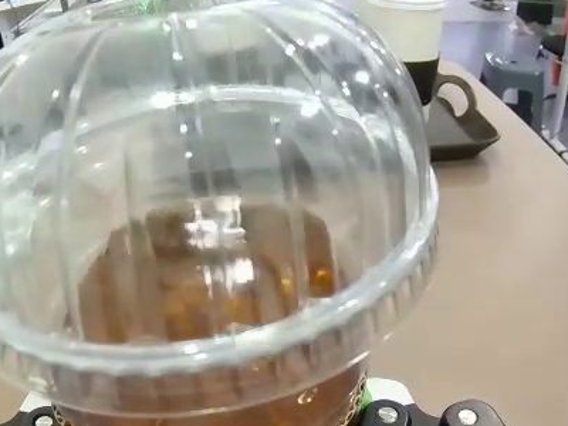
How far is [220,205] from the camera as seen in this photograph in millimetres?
80

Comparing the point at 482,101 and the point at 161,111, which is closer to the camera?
the point at 161,111

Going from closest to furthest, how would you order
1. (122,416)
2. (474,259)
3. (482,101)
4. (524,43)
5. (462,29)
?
(122,416)
(474,259)
(482,101)
(524,43)
(462,29)

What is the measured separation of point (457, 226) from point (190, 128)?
0.426 meters

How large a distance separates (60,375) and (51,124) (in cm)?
4.2

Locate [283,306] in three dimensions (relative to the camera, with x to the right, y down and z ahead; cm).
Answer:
(0.0, 1.4, 7.9)

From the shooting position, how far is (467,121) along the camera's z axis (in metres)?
0.605

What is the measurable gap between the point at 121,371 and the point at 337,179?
46mm

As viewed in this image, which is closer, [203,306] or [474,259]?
[203,306]

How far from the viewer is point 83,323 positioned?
7.5cm

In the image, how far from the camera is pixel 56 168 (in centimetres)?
7.8

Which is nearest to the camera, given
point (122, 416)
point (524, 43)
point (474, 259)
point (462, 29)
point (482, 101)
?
point (122, 416)

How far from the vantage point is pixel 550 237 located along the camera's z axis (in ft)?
1.458

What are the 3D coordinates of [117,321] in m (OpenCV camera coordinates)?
(-0.025, 0.017, 0.075)

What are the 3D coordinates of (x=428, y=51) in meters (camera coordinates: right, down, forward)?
(0.163, -0.177, 0.539)

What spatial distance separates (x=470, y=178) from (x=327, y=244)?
0.487m

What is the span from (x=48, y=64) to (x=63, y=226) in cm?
3.0

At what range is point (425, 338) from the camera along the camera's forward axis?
1.189ft

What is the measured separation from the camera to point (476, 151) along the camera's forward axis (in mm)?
546

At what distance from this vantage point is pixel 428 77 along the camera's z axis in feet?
1.835

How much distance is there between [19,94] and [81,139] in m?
0.017

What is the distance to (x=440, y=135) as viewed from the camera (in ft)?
1.965
